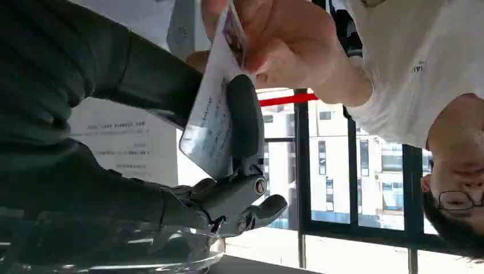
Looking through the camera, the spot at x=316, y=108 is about 3.5 m away.
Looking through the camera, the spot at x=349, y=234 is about 3.2 m away.
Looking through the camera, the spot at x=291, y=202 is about 3.6 m away.
